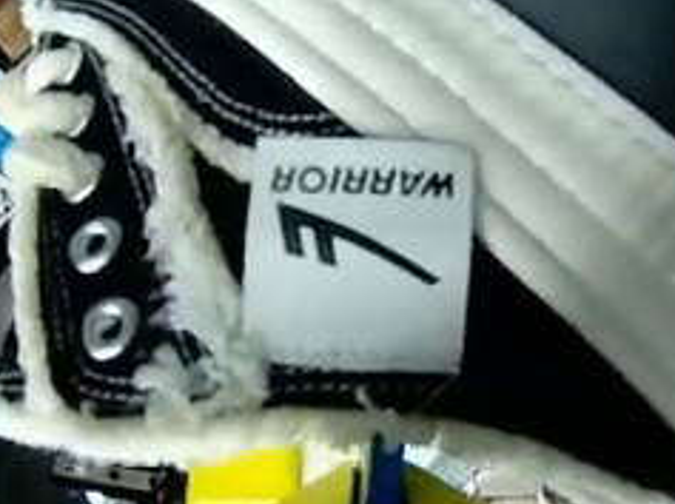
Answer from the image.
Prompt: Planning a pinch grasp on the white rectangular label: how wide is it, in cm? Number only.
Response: 3.5

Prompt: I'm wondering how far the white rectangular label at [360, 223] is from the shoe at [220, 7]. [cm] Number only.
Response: 5.0

